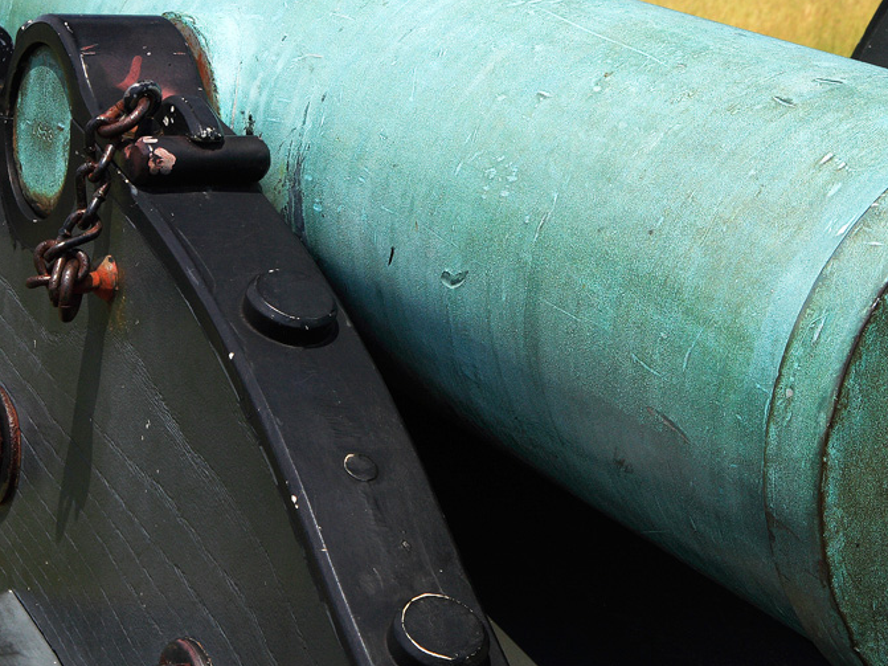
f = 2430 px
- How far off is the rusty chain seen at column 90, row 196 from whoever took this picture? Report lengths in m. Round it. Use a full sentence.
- Relative to the camera, the rusty chain seen at column 90, row 196 sits at a depth of 1.5 m.
